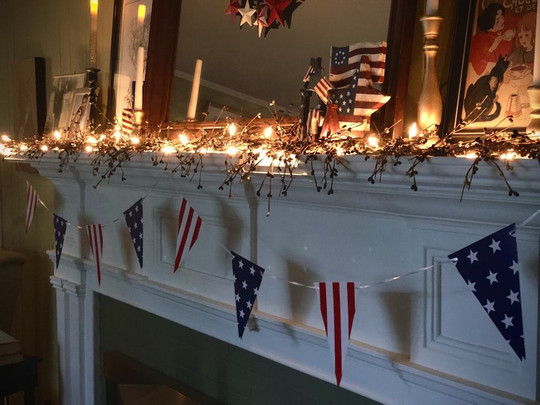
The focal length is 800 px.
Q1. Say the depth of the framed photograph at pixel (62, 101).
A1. approx. 3.23 m

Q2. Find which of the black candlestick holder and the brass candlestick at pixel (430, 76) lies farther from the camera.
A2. the black candlestick holder

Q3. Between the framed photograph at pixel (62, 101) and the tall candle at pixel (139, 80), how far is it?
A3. approx. 0.77 m

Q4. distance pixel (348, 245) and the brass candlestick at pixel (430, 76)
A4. approx. 0.49 m

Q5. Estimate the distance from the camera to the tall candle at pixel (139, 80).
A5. approx. 2.58 m

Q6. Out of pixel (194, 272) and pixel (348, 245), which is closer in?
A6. pixel (348, 245)

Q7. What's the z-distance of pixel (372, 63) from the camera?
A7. approx. 2.03 m

